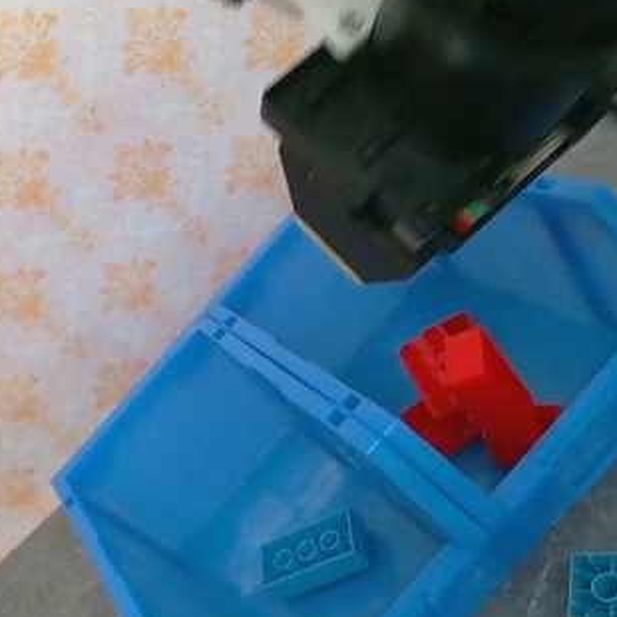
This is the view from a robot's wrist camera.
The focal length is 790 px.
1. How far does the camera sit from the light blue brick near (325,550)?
449 mm
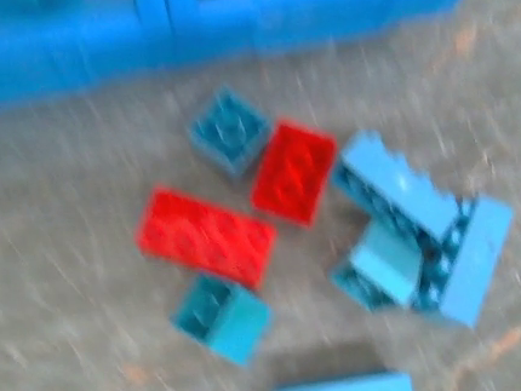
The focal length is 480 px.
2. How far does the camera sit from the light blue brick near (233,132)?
243 mm
